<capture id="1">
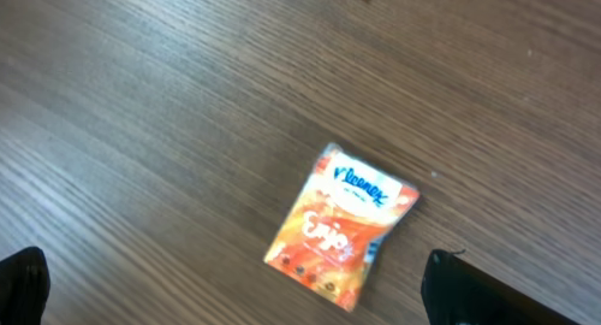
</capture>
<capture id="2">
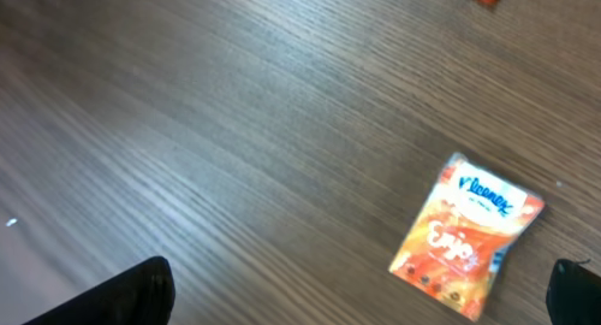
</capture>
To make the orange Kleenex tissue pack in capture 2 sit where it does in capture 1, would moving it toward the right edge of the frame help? no
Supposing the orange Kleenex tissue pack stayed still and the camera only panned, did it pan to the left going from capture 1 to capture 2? yes
